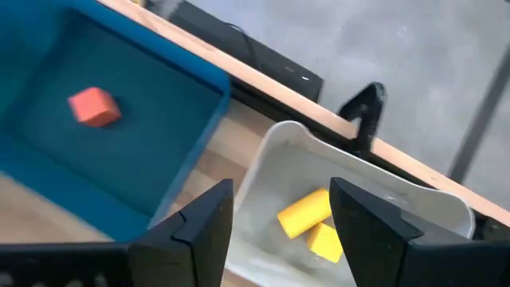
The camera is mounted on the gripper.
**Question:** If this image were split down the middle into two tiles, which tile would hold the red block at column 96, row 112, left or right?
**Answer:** left

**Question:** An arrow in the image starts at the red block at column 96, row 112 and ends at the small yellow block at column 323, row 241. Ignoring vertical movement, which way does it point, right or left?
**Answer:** right

